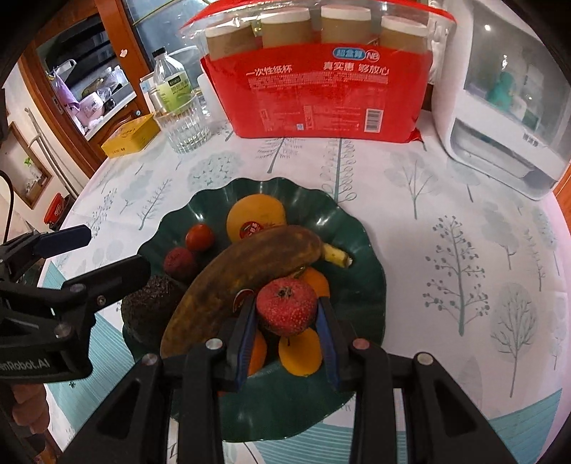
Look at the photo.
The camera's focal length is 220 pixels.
Q: Give me the width of the small red speckled fruit at pixel (286, 303), please.
A: Probably around 3.0 cm.
Q: the small red speckled fruit at pixel (286, 303) or the dark green leaf-shaped plate nearer to camera
A: Should be the small red speckled fruit.
